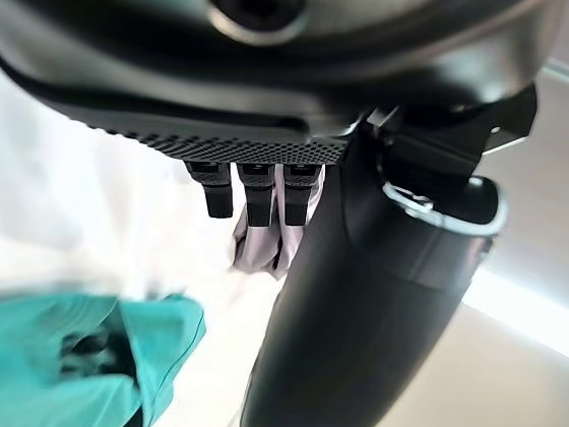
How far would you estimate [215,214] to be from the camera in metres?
0.154

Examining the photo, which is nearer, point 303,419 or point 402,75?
point 402,75

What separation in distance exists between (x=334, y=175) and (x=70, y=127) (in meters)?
0.125

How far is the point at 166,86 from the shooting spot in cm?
5.5

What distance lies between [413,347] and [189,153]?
0.239 feet

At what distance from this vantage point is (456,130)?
0.065 m

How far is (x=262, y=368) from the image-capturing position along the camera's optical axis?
0.091 meters

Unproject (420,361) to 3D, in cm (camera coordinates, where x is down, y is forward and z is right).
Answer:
(3.5, 7.2, 3.2)

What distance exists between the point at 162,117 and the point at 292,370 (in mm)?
69

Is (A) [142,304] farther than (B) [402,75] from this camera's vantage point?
Yes

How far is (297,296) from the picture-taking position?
0.078m

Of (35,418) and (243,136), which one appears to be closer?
(243,136)

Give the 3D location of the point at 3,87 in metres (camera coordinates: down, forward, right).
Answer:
(-0.046, 0.117, -0.104)

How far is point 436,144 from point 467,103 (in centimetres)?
1.0

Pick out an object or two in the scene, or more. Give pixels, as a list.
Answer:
- teal cloth [45,374]

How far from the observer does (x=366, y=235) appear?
0.065 meters

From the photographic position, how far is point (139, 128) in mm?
66

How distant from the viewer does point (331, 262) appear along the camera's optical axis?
70 mm
